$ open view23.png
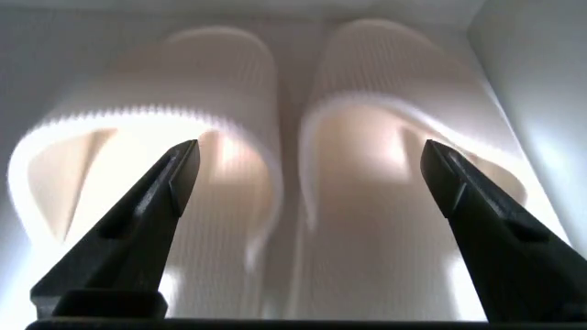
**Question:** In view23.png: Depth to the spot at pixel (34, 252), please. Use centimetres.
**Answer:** 17.2 cm

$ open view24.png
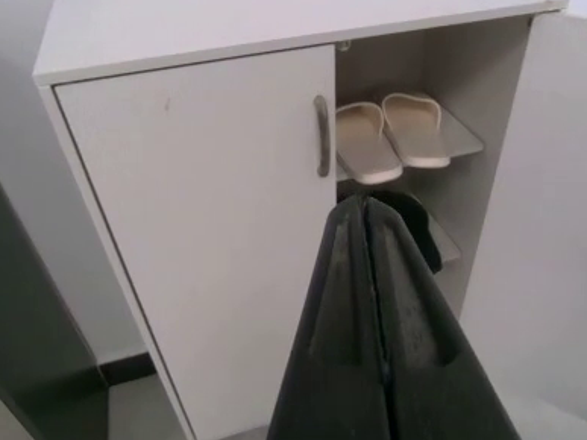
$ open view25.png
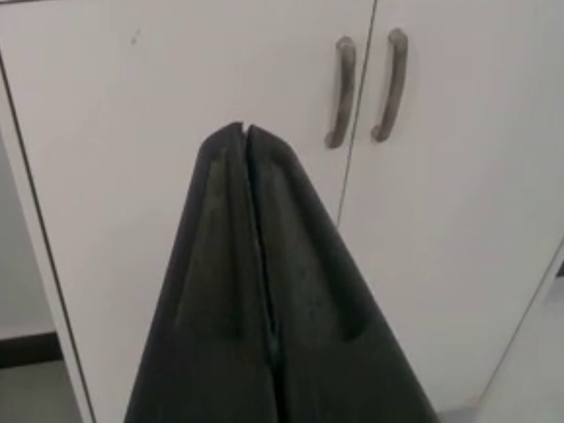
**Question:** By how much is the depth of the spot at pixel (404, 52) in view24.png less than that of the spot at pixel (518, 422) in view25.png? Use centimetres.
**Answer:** 26.9 cm

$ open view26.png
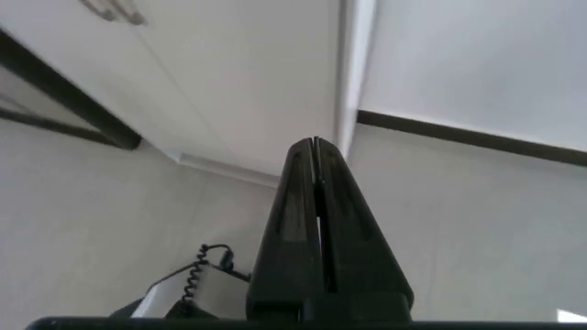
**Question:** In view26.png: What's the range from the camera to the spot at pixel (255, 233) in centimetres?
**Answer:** 92.0 cm

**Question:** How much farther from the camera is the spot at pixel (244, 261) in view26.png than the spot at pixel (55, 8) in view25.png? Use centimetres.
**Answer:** 53.8 cm

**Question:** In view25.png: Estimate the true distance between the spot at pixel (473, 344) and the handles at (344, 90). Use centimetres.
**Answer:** 44.5 cm

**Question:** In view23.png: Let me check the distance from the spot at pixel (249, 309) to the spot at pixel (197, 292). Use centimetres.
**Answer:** 2.9 cm

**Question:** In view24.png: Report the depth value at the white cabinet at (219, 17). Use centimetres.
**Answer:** 50.3 cm

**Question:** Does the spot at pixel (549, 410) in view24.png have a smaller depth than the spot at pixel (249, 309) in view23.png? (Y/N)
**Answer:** N

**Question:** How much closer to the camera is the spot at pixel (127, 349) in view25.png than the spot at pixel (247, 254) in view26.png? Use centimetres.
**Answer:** 27.6 cm

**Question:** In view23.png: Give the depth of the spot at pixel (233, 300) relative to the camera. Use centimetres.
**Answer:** 15.9 cm

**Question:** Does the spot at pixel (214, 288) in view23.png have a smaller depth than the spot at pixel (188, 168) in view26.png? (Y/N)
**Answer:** Y

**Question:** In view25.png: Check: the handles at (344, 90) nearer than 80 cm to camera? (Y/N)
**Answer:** Y

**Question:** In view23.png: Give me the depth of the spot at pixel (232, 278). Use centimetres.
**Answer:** 16.4 cm

